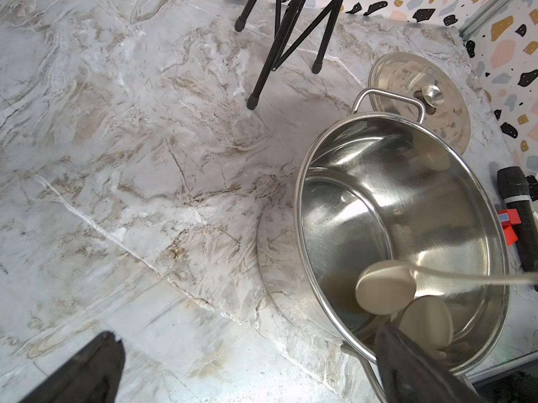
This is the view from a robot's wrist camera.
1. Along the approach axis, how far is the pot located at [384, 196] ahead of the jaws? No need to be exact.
Roughly 33 cm ahead of the tips.
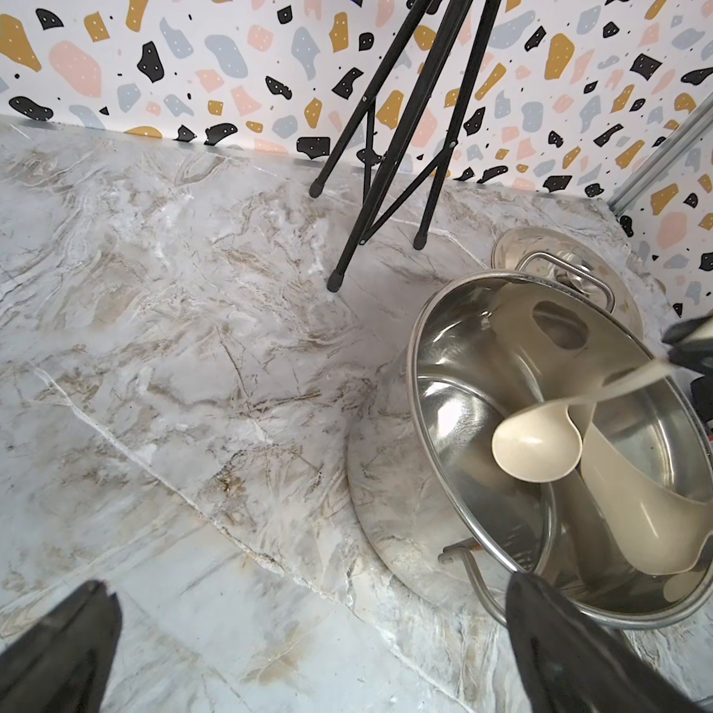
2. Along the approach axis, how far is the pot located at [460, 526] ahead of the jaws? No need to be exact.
Roughly 11 cm ahead of the tips.
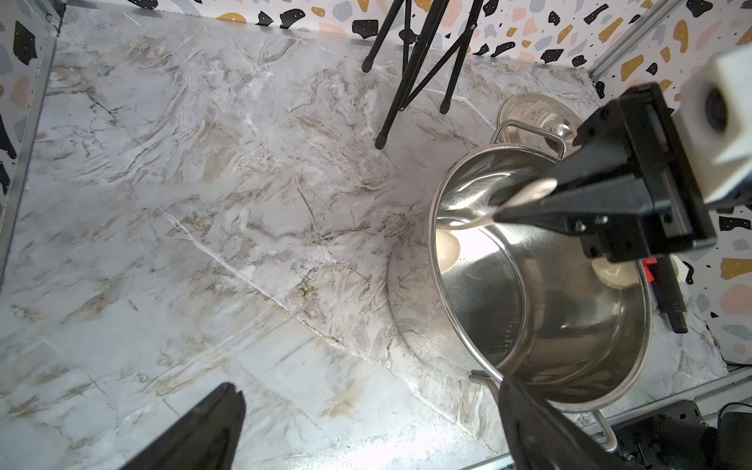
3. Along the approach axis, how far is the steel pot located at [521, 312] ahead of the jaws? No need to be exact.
Roughly 28 cm ahead of the tips.
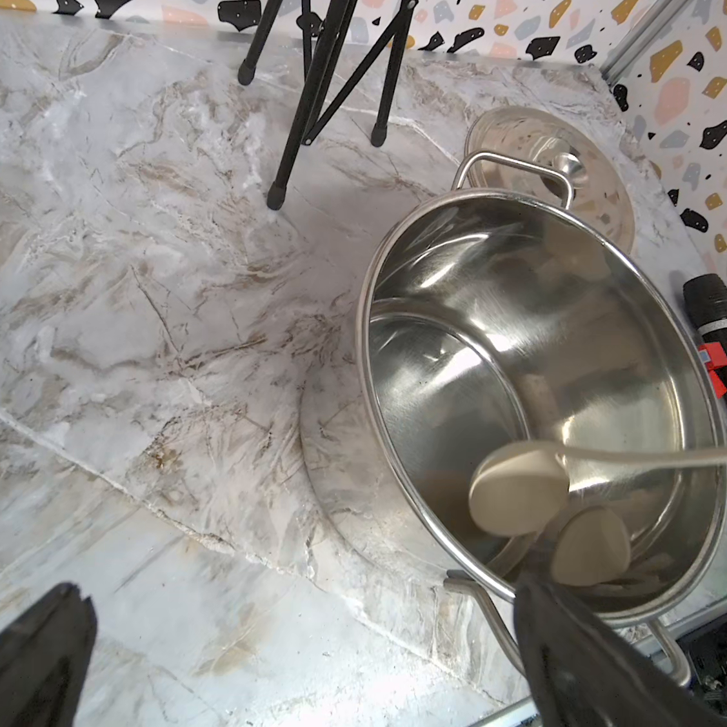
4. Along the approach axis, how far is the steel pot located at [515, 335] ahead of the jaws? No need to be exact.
Roughly 33 cm ahead of the tips.
